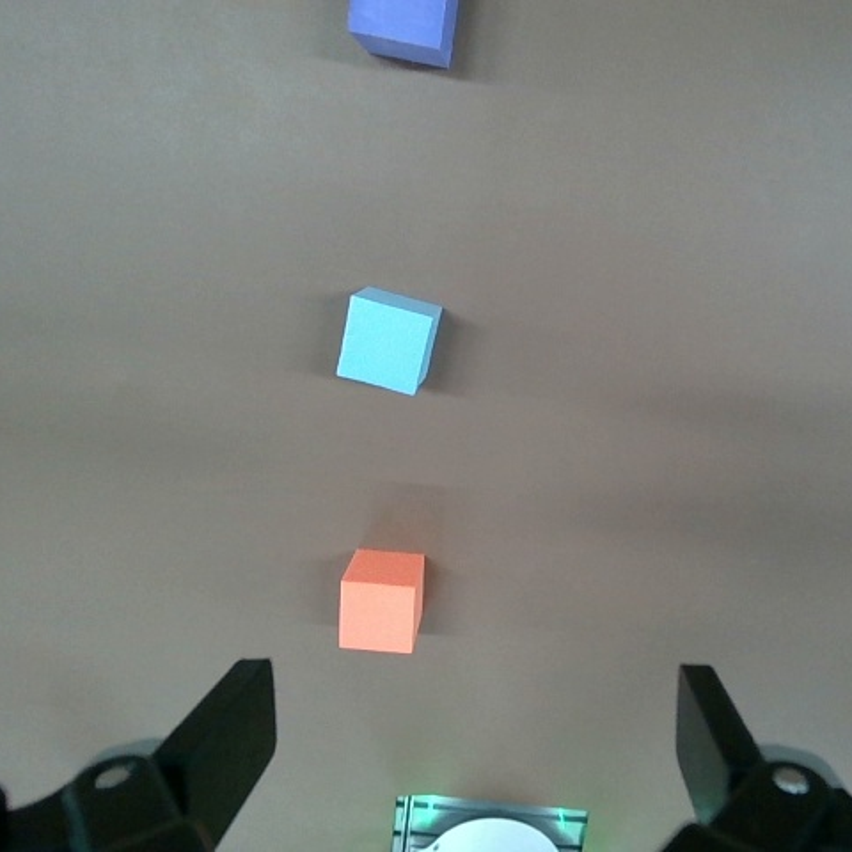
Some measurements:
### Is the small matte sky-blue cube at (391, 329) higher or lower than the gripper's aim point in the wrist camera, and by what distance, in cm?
9.2 up

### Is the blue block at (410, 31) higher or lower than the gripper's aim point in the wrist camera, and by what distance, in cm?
27.9 up

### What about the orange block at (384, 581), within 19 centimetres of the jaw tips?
No.

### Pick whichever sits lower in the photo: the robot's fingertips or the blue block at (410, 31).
The robot's fingertips.

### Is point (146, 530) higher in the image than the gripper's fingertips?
Yes.

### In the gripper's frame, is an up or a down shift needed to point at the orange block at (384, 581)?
down

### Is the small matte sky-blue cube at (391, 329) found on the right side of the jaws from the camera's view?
No.

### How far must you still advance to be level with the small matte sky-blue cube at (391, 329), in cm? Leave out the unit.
33.7

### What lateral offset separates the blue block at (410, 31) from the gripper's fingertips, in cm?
6.1 left

